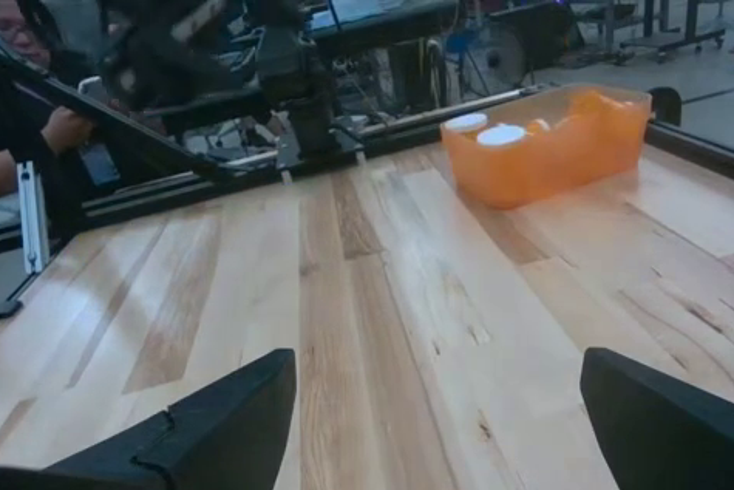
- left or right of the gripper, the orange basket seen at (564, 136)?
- Right.
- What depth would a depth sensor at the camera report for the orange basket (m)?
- 0.473 meters.
